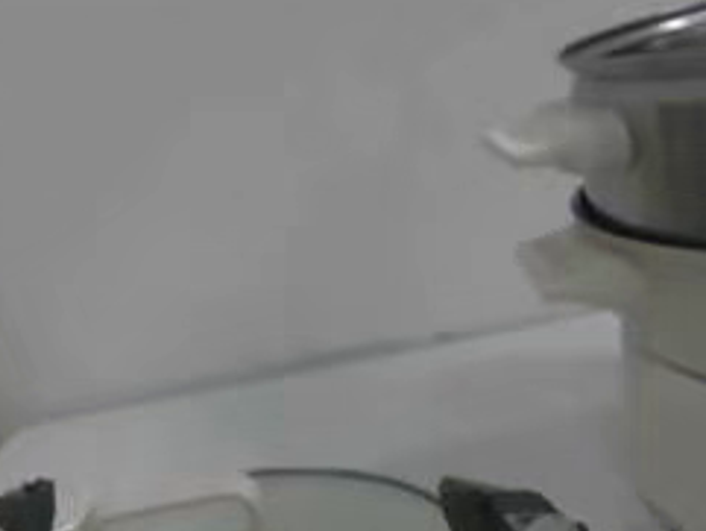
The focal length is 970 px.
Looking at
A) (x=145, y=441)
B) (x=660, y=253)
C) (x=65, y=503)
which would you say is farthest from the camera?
(x=145, y=441)

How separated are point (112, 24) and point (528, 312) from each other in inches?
15.15

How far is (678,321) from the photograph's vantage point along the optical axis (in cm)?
40.3

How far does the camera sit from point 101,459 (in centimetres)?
65.9

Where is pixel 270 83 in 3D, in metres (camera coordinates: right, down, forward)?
(-0.063, -0.135, 0.718)

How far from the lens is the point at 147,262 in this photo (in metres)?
0.746

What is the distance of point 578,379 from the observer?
0.651 meters

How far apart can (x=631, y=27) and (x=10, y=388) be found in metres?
0.537

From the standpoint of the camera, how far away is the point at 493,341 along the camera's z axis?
29.47 inches

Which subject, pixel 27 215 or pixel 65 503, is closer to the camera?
pixel 65 503

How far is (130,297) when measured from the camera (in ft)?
2.470

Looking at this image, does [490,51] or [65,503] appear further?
[490,51]

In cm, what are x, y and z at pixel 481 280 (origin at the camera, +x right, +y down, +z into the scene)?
(9.5, 1.1, 76.2)

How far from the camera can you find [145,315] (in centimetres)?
75.7

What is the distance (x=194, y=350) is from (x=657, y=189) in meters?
0.456

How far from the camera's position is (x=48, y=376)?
765 millimetres

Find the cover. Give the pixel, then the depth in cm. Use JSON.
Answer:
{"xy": [382, 506], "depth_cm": 53.2}

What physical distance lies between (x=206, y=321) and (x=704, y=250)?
46.0 centimetres
